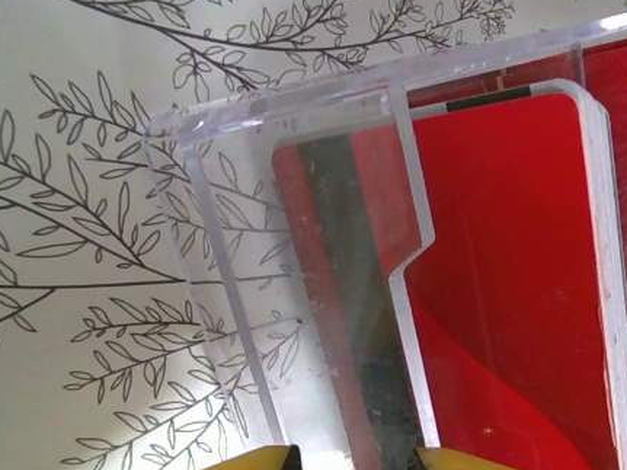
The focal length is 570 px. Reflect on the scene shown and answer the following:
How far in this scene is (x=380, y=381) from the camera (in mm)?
106

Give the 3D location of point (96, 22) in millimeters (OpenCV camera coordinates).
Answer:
(-35, -34, 96)

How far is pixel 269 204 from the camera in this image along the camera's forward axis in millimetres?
113

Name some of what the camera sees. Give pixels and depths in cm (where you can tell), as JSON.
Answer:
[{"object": "red credit cards", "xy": [518, 293], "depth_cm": 8.7}, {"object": "clear box", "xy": [213, 205]}]

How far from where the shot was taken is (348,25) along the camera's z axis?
124 millimetres

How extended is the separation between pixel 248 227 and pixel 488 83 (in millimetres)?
51

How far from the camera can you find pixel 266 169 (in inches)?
4.42

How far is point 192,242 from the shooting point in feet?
0.35

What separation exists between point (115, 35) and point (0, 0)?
1.7 centimetres

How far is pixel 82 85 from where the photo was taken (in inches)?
3.74

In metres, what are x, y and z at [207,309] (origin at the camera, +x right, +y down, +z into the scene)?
(-0.020, 0.014, 0.108)

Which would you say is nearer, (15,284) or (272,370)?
(15,284)

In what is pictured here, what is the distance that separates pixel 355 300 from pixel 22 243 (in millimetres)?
55

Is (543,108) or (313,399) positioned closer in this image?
(543,108)

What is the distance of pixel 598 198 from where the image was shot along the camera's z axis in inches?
3.16

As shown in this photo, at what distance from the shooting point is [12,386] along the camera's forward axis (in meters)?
0.09
